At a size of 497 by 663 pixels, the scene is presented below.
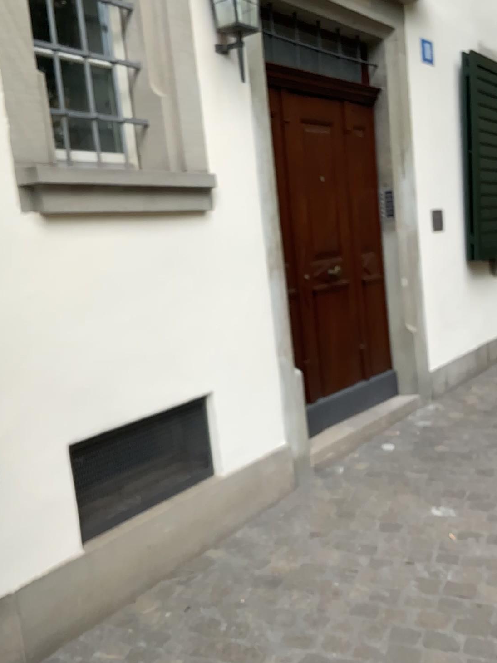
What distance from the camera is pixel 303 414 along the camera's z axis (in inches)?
160

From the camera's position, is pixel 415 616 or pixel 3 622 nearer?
pixel 3 622

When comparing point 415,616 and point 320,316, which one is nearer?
point 415,616

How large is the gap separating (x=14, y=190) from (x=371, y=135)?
292 cm

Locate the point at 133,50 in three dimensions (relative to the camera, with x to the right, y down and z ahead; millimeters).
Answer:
(-466, -1138, 2951)

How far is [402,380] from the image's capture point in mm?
4813

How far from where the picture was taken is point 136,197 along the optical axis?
2.71 m

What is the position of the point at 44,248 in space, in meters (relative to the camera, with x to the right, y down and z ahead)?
(-0.66, -0.27, 2.39)

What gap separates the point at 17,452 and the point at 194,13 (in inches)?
76.2

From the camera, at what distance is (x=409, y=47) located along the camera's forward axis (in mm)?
4567

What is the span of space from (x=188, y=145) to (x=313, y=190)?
1.36m

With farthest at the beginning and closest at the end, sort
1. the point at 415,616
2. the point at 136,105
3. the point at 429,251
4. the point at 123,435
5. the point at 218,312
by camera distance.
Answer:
the point at 429,251 > the point at 218,312 > the point at 136,105 > the point at 123,435 > the point at 415,616

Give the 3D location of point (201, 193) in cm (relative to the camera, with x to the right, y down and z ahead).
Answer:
(-19, -57, 303)

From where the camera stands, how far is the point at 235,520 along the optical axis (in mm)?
3183

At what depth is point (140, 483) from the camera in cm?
286

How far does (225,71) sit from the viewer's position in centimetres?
326

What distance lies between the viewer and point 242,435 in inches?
131

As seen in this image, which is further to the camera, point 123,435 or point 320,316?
point 320,316

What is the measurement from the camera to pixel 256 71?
338 cm

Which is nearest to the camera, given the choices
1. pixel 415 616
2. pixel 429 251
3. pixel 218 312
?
pixel 415 616

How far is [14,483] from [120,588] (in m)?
0.60

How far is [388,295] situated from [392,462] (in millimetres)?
1335

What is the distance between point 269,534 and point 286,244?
5.46ft
